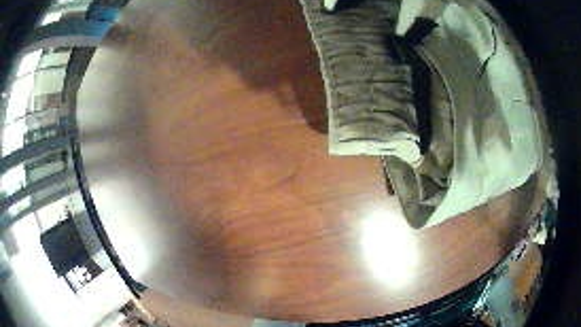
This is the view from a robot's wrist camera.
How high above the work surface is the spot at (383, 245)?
Approx. 0.0 centimetres
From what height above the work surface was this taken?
Approx. 10.9 centimetres
